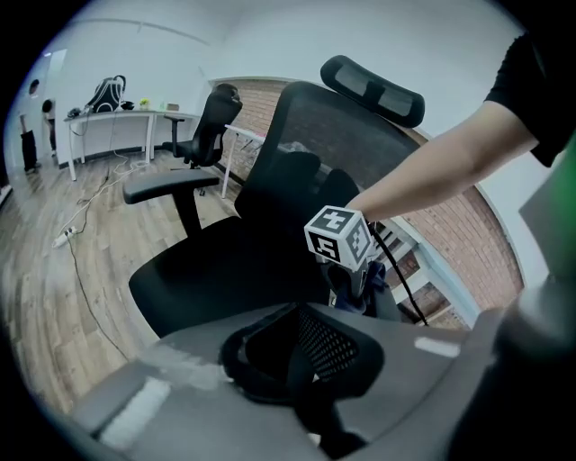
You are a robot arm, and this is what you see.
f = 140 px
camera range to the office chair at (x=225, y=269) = 13.4 inches.
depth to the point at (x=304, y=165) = 15.1 inches.
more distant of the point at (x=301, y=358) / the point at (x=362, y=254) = The point at (x=301, y=358).
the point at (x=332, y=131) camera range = 13.4 inches.
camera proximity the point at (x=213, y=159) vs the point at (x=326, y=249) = The point at (x=326, y=249).
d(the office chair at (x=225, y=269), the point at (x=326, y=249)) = 11.1 inches.
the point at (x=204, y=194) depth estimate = 49.3 inches.
